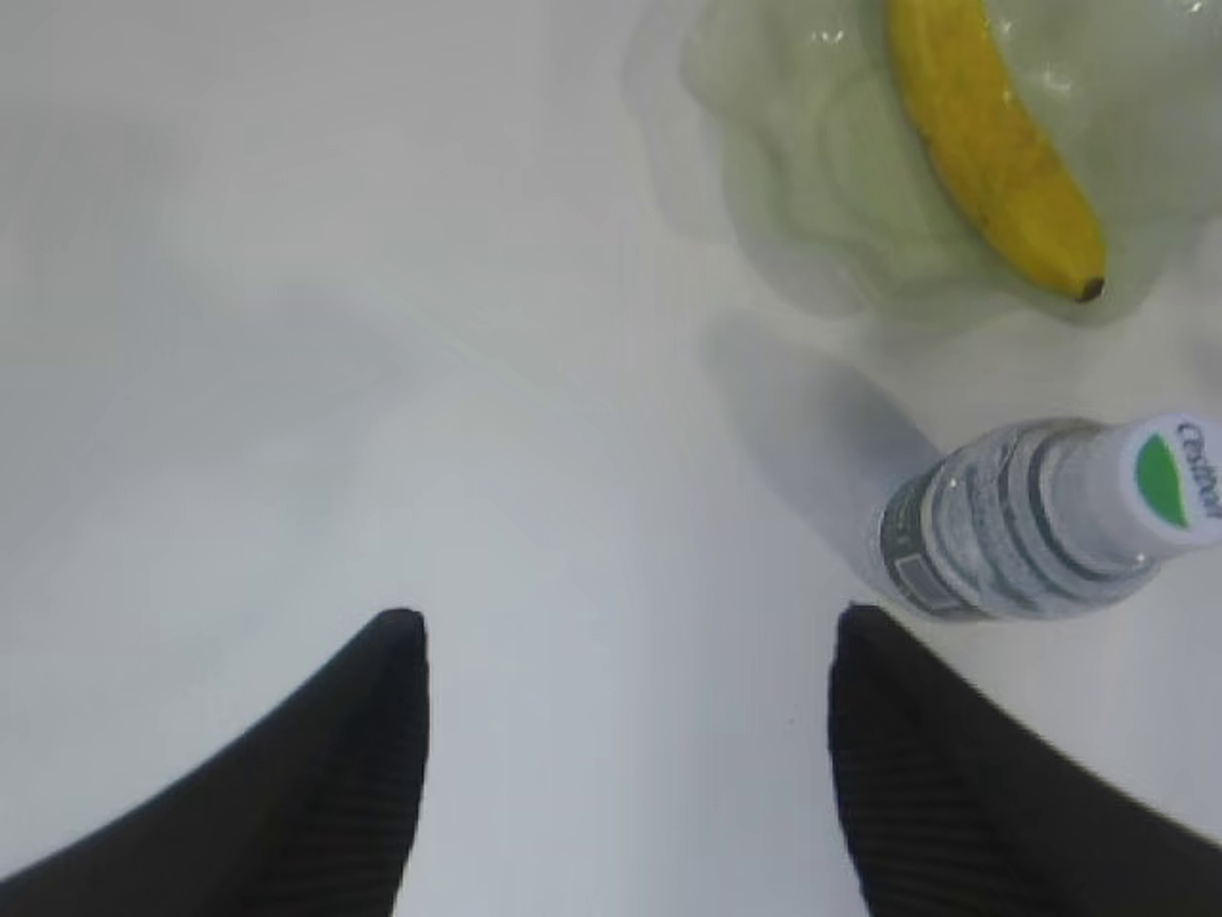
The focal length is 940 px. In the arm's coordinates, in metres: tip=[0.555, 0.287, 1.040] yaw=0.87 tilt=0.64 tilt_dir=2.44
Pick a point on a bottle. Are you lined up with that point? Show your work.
Bottle: pixel (1045, 520)
Going straight down, the gripper lands at: (612, 684)
Error right in the image ≈ 0.111 m
Error up in the image ≈ 0.042 m
Image right, in the arm's axes = (cos(yaw), sin(yaw)) = (cos(0.87), sin(0.87)) = (0.645, 0.764)
Image up, in the arm's axes = (-sin(yaw), cos(yaw)) = (-0.764, 0.645)
Move = error right · image right + error up · image up = 0.111 · (0.645, 0.764) + 0.042 · (-0.764, 0.645) = (0.040, 0.112) m
New position = tip + move = (0.555, 0.287) + (0.040, 0.112) = (0.595, 0.399) m
Length of the move = √(0.040² + 0.112²) = 0.119 m
Lined up (within 0.02 m)? 0.119 ≥ 0.02, so no
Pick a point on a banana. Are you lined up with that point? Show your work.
Banana: pixel (999, 167)
Going straight down, the gripper lands at: (612, 684)
Error right in the image ≈ 0.151 m
Error up in the image ≈ 0.199 m
Image right, in the arm's axes = (cos(yaw), sin(yaw)) = (cos(0.87), sin(0.87)) = (0.645, 0.764)
Image up, in the arm's axes = (-sin(yaw), cos(yaw)) = (-0.764, 0.645)
Move = error right · image right + error up · image up = 0.151 · (0.645, 0.764) + 0.199 · (-0.764, 0.645) = (-0.055, 0.244) m
New position = tip + move = (0.555, 0.287) + (-0.055, 0.244) = (0.500, 0.531) m
Length of the move = √((-0.055)² + 0.244²) = 0.250 m
Lined up (within 0.02 m)? 0.250 ≥ 0.02, so no
